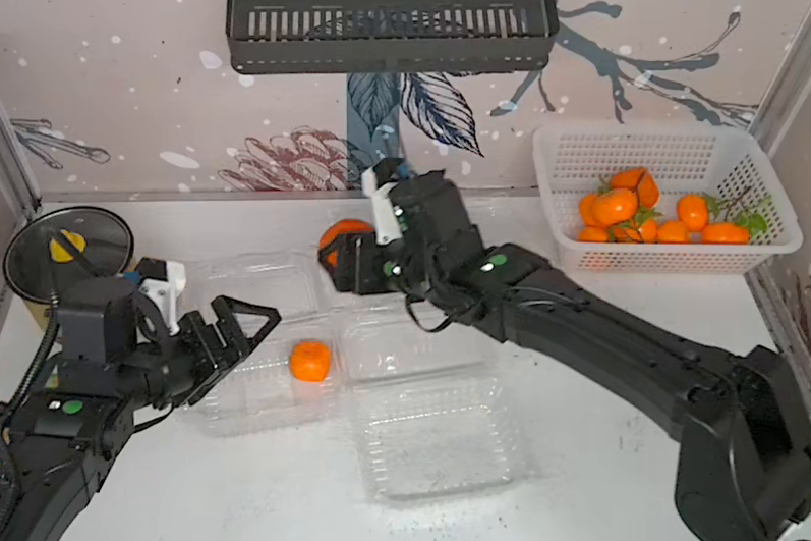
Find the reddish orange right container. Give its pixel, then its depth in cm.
(641, 181), 114.3 cm
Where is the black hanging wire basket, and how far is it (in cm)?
(477, 15), 95.6 cm
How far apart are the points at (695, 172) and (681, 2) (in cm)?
31.2
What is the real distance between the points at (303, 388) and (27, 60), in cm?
62.9
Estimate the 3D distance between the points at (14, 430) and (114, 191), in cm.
74.6
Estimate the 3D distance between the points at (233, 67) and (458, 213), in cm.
39.5
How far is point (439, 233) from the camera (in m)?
0.68
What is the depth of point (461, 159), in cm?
124.0
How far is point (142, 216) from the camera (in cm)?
126.7
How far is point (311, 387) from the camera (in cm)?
98.6
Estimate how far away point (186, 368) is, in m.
0.71
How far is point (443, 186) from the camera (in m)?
0.69
